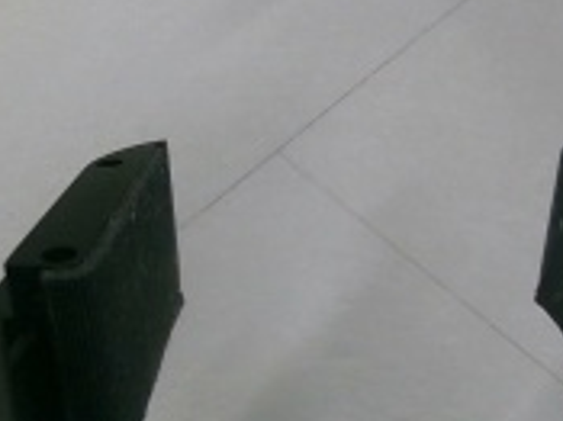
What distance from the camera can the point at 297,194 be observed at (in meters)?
0.17

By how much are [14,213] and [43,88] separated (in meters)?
0.04

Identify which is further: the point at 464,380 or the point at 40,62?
the point at 40,62

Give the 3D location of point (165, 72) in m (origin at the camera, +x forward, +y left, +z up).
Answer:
(0.196, 0.031, 0.037)

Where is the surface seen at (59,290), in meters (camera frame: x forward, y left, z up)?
(0.077, 0.024, -0.009)

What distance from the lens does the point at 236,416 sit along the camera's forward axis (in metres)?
0.14

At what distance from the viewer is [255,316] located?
155mm

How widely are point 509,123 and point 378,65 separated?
0.128 ft

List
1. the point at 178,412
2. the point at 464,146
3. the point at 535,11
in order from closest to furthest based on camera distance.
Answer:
the point at 178,412 → the point at 464,146 → the point at 535,11

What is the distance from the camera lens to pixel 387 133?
18.0 centimetres

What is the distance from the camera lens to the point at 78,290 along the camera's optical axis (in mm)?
77

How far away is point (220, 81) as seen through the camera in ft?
0.63

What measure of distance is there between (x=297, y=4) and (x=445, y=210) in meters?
0.08

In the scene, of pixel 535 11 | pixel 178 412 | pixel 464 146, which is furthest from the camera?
pixel 535 11

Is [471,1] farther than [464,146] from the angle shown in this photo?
Yes

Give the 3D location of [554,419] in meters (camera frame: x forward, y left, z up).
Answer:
(0.139, -0.057, -0.043)

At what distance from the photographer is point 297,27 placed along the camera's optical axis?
20.2cm

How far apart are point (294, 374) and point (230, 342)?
0.63 inches

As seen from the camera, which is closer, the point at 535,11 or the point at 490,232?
the point at 490,232

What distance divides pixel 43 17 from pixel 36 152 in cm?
4.9

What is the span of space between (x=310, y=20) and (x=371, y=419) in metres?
0.12

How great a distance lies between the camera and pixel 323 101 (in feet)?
0.61

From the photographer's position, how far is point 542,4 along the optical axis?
0.649 ft
